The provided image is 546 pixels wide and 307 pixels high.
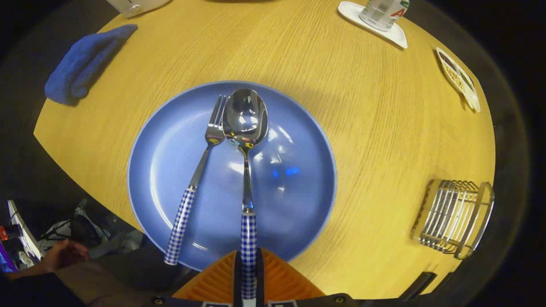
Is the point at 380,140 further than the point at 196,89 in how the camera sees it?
Yes

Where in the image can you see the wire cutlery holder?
(455, 216)

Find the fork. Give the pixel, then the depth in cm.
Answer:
(199, 176), 17.8 cm

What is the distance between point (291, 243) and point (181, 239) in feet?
0.363

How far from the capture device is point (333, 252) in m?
0.193

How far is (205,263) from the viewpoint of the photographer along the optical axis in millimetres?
154

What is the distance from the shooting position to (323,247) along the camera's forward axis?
7.63 inches

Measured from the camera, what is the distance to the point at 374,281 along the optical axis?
0.620 ft

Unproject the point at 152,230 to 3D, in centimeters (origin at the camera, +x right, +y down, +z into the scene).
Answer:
(-12.7, 9.1, 15.6)

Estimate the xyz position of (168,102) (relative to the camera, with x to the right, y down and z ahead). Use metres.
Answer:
(-0.105, -0.065, 0.170)

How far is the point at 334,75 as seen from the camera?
0.220 meters

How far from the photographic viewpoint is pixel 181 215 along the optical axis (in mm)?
151

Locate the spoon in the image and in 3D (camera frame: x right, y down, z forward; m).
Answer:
(245,135), at (-0.025, -0.020, 0.178)

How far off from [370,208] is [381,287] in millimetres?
169

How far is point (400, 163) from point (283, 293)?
22.4 centimetres

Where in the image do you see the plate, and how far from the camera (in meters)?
[304,194], 0.188 meters

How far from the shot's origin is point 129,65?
0.214 metres

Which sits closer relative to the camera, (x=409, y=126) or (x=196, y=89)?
(x=196, y=89)

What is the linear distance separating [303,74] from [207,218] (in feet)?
0.734

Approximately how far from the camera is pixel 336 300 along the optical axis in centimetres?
5.6

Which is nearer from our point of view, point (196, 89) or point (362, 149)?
point (196, 89)
